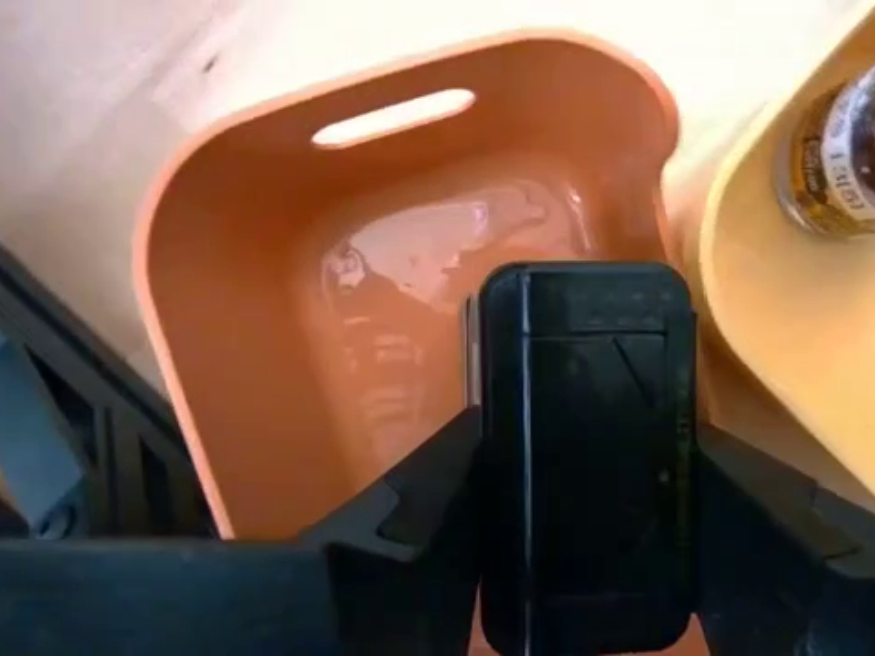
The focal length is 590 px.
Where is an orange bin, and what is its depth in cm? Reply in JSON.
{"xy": [247, 274], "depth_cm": 14.1}
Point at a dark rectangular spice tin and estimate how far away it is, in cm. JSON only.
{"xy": [584, 438], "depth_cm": 8.2}
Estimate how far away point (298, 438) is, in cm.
14.5
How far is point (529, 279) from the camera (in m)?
0.083
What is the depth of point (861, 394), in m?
0.171
